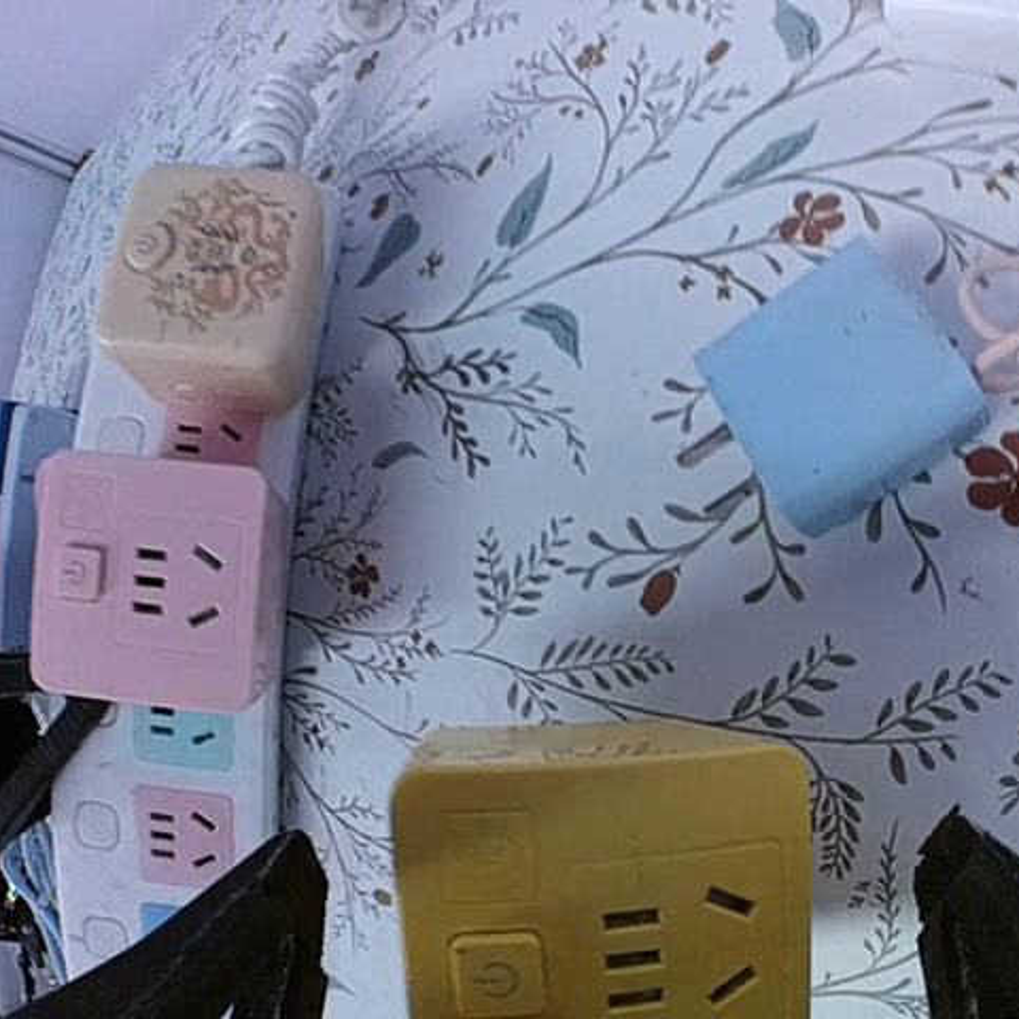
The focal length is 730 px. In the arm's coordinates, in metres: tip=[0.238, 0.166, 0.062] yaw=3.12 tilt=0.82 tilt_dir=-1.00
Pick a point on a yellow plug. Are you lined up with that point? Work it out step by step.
Yellow plug: pixel (597, 871)
Spot straight below the gripper: (623, 877)
Error right in the picture: about 0.002 m
Error up in the picture: about 0.004 m
Picture right, in the arm's axes = (cos(yaw), sin(yaw)) = (cos(3.12), sin(3.12)) = (-1.000, 0.022)
Picture up, in the arm's axes = (-sin(yaw), cos(yaw)) = (-0.022, -1.000)
Move = error right * picture right + error up * picture up = 0.002 * (-1.000, 0.022) + 0.004 * (-0.022, -1.000) = (-0.002, -0.004) m
Target = tip + move = (0.238, 0.166) + (-0.002, -0.004) = (0.236, 0.162) m
Distance to move = sqrt((-0.002)^2 + (-0.004)^2) = 0.004 m
Lined up (within 0.02 m)? 0.004 < 0.02, so yes
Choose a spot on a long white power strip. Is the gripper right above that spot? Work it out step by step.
Long white power strip: pixel (149, 763)
Spot straight below the gripper: (623, 877)
Error right in the picture: about -0.174 m
Error up in the picture: about -0.004 m
Picture right, in the arm's axes = (cos(yaw), sin(yaw)) = (cos(3.12), sin(3.12)) = (-1.000, 0.022)
Picture up, in the arm's axes = (-sin(yaw), cos(yaw)) = (-0.022, -1.000)
Move = error right * picture right + error up * picture up = -0.174 * (-1.000, 0.022) + (-0.004) * (-0.022, -1.000) = (0.174, 0.000) m
Target = tip + move = (0.238, 0.166) + (0.174, 0.000) = (0.412, 0.166) m
Distance to move = sqrt(0.174^2 + 0.000^2) = 0.174 m
Lined up (within 0.02 m)? 0.174 >= 0.02, so no
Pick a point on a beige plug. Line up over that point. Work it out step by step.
Beige plug: pixel (211, 302)
Spot straight below the gripper: (623, 877)
Error right in the picture: about -0.099 m
Error up in the picture: about 0.114 m
Picture right, in the arm's axes = (cos(yaw), sin(yaw)) = (cos(3.12), sin(3.12)) = (-1.000, 0.022)
Picture up, in the arm's axes = (-sin(yaw), cos(yaw)) = (-0.022, -1.000)
Move = error right * picture right + error up * picture up = -0.099 * (-1.000, 0.022) + 0.114 * (-0.022, -1.000) = (0.096, -0.116) m
Target = tip + move = (0.238, 0.166) + (0.096, -0.116) = (0.334, 0.050) m
Distance to move = sqrt(0.096^2 + (-0.116)^2) = 0.151 m
Lined up before the move (within 0.02 m)? 0.151 >= 0.02, so no
